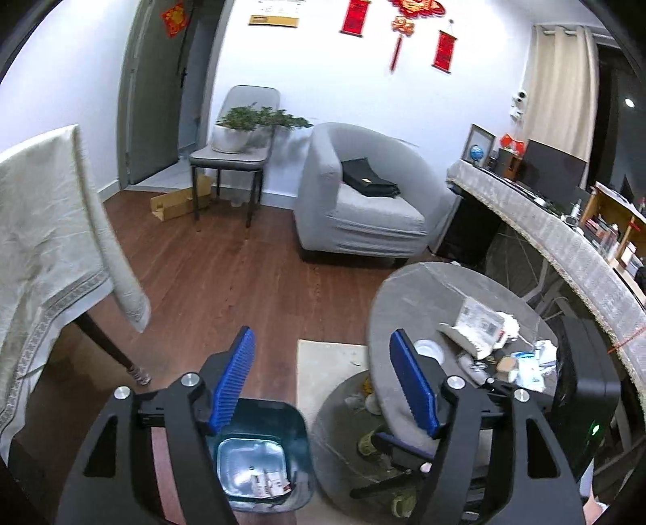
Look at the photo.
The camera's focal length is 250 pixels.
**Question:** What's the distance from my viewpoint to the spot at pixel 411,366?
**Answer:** Approx. 3.8in.

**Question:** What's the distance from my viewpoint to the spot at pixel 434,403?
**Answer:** Approx. 2.9in.

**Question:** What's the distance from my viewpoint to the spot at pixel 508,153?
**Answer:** Approx. 50.1in.

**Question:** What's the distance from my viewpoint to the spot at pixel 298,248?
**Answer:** Approx. 53.7in.

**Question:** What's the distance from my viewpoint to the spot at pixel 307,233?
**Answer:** Approx. 44.9in.

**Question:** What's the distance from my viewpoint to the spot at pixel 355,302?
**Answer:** Approx. 43.7in.

